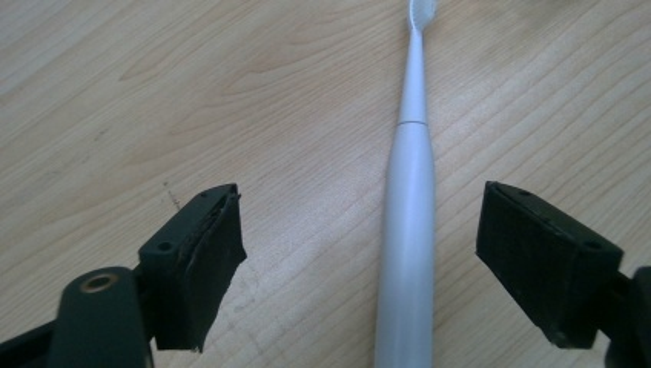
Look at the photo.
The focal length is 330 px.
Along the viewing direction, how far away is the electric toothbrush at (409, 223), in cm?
16.0 cm
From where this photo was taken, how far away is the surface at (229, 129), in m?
0.200 m
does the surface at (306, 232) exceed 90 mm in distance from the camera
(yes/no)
yes
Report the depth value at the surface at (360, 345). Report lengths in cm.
16.6 cm
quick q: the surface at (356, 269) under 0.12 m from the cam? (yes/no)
no
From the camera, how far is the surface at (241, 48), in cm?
21.1 cm
